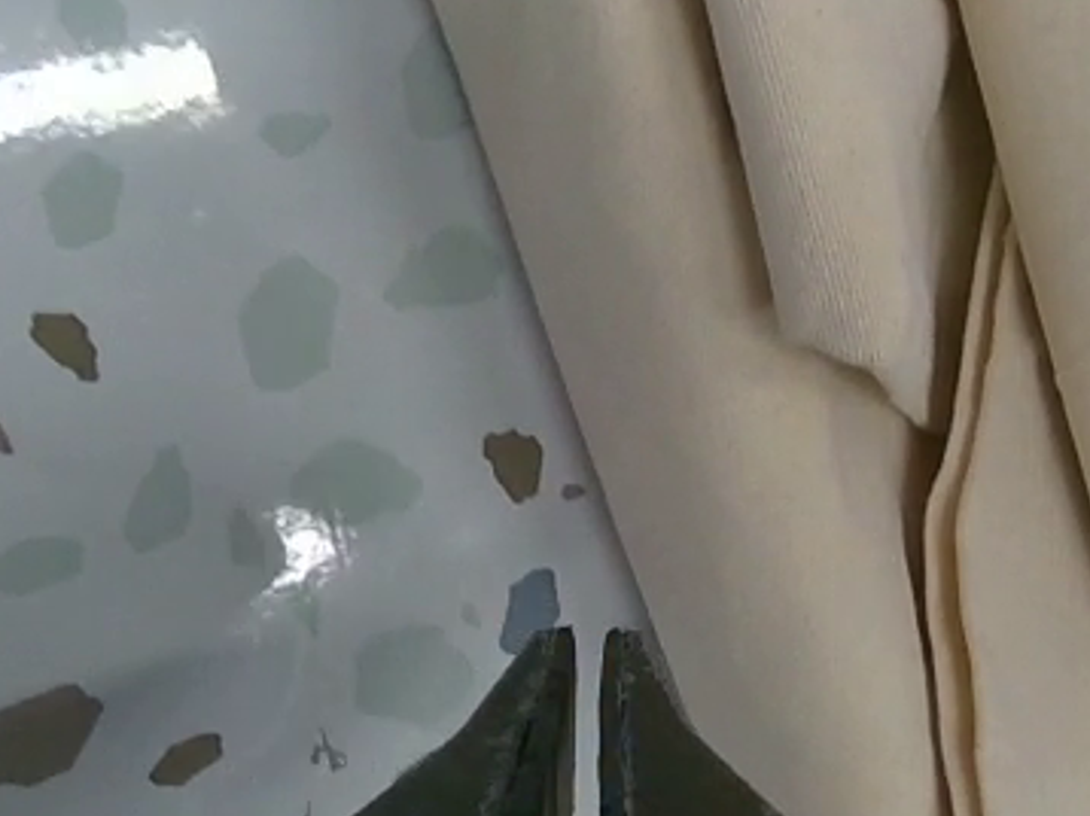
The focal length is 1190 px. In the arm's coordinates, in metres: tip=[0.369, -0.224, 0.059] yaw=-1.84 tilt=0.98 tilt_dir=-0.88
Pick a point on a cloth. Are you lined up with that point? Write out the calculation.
Cloth: at (954, 71)
Where the gripper would land if lowered vertically: (398, 579)
Offset right in the image ≈ 0.073 m
Offset up in the image ≈ 0.080 m
Image right, in the arm's axes = (cos(yaw), sin(yaw)) = (cos(-1.84), sin(-1.84)) = (-0.266, -0.964)
Image up, in the arm's axes = (-sin(yaw), cos(yaw)) = (0.964, -0.266)
Move = offset right × image right + offset up × image up = 0.073 × (-0.266, -0.964) + 0.080 × (0.964, -0.266) = (0.058, -0.092) m
Goal = tip + move = (0.369, -0.224) + (0.058, -0.092) = (0.427, -0.316) m
Length of the move = √(0.058² + (-0.092)²) = 0.109 m
Lined up (within 0.02 m)? 0.109 ≥ 0.02, so no
